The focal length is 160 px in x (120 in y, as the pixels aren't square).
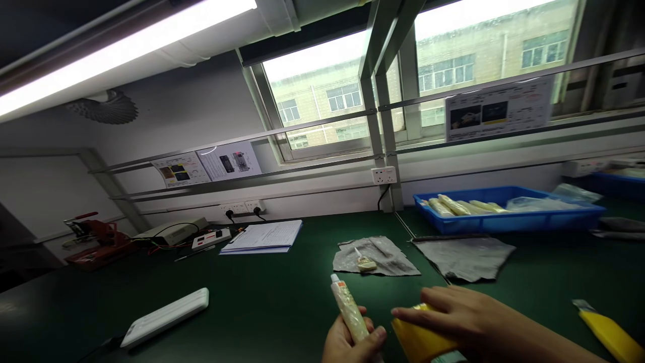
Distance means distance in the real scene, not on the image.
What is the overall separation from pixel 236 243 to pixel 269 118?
77.5 centimetres

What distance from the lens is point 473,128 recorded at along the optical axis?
0.547 meters

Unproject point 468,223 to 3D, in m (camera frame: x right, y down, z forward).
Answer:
(0.446, 0.162, 0.471)

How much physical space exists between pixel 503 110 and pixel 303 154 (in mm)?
760

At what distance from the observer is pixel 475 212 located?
52.8cm

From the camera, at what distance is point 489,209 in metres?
0.526

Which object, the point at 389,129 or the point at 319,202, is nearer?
the point at 389,129

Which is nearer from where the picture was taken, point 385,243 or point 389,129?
point 385,243

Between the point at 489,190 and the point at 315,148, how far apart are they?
76.9 cm

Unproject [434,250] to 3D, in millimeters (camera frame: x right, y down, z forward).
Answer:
(329, 257, 451)

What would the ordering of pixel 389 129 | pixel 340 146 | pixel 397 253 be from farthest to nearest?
pixel 340 146, pixel 389 129, pixel 397 253

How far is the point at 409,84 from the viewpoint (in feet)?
2.117

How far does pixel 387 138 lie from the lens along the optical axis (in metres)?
0.622

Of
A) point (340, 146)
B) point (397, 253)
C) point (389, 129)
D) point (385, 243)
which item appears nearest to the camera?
point (397, 253)

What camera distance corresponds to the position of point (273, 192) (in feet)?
2.800

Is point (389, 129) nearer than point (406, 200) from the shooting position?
Yes

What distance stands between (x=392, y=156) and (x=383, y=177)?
119mm

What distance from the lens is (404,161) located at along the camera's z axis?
0.641m

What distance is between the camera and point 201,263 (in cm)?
130.3

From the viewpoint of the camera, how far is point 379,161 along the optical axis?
2.128 ft

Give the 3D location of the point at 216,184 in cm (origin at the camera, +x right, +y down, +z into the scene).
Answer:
(-54.2, 0.8, 82.3)

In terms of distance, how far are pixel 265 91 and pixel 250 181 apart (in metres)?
0.573

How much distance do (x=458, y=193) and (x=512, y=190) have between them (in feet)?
0.557
